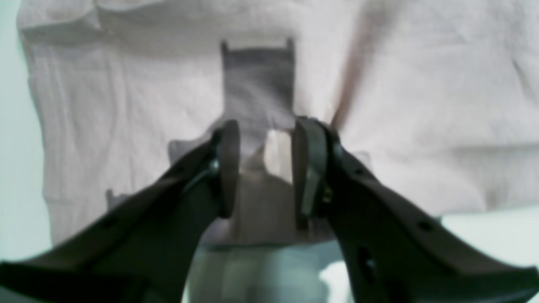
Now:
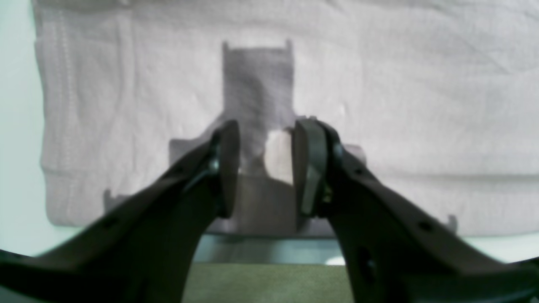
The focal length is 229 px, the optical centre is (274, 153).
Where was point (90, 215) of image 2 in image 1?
hidden
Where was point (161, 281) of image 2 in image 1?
on the gripper
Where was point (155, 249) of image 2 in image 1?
on the gripper
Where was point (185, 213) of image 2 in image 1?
on the gripper
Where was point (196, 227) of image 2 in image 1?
on the gripper
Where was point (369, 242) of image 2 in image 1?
on the gripper
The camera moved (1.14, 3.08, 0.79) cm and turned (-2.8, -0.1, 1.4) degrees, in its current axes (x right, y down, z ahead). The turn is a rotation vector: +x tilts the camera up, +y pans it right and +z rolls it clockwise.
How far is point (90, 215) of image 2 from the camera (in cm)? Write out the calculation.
Same point in image 1: hidden, so can't triangulate
Estimated depth ~ 14.1 cm
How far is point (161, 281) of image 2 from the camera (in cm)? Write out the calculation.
Same point in image 1: it moves with the camera, so can't triangulate
Estimated depth ~ 6.7 cm
